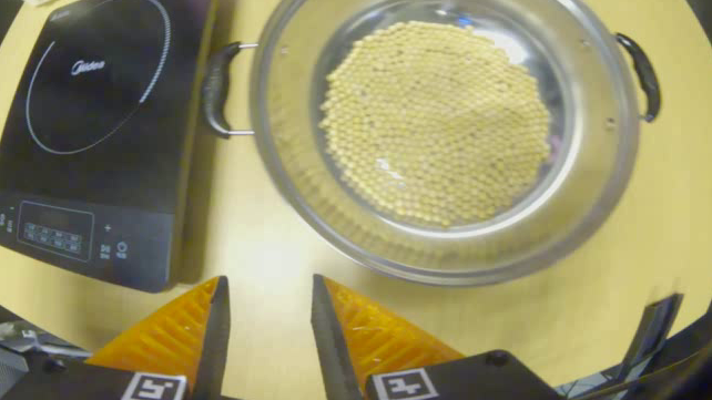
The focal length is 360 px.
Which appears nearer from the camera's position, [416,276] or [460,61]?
[416,276]

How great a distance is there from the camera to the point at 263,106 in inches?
8.76

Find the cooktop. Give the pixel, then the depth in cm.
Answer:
[103,115], 25.0 cm

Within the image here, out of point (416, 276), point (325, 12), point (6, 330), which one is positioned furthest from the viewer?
point (6, 330)

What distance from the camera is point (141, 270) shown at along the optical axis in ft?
0.764

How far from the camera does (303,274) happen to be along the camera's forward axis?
28.1cm

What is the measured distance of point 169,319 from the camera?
0.334 feet

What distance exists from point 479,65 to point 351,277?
0.226 meters

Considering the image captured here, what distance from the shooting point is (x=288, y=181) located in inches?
8.59

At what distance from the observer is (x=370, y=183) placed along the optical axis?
10.83 inches

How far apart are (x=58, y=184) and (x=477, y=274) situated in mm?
351

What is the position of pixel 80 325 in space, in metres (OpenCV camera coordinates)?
(-0.276, 0.176, 0.280)

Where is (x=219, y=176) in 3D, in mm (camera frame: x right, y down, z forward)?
(-119, -21, 295)

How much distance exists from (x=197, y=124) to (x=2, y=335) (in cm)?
72.8

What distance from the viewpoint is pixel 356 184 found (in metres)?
0.276

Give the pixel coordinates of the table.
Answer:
[663,215]

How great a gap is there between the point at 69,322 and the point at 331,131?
0.367 meters

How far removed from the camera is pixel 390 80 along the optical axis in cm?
28.5
